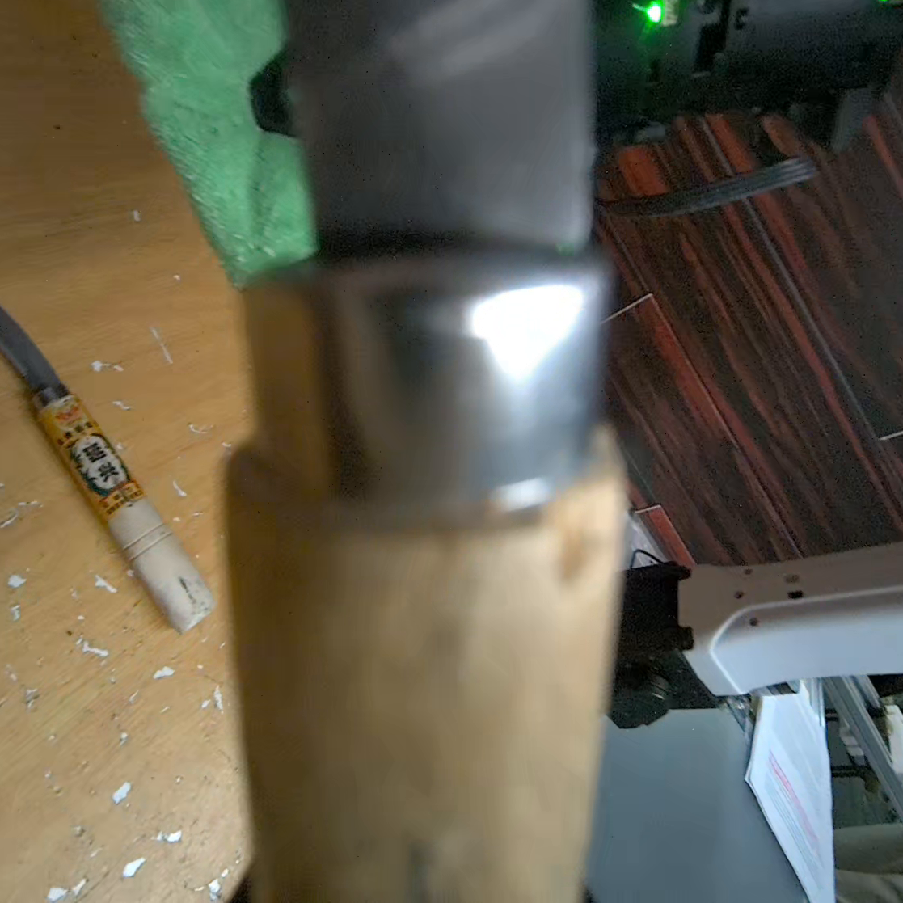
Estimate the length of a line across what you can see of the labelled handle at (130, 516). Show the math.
Physical size ≈ 12.7 cm
Edge pixels: (54, 400), (199, 622)
Size in pixels = √((199 − 54)² + (622 − 400)²) = 265 px
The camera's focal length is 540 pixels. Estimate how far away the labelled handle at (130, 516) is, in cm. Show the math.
Distance from the camera = focal length × physical size ÷ size in pixels = 540 × 12.7 ÷ 265 = 25.9 cm
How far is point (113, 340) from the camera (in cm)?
32.1
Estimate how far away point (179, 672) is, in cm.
28.4
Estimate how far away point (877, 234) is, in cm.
47.4
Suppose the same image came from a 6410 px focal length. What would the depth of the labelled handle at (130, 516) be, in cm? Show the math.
Distance from the camera = focal length × physical size ÷ size in pixels = 6410 × 12.7 ÷ 265 = 307.2 cm
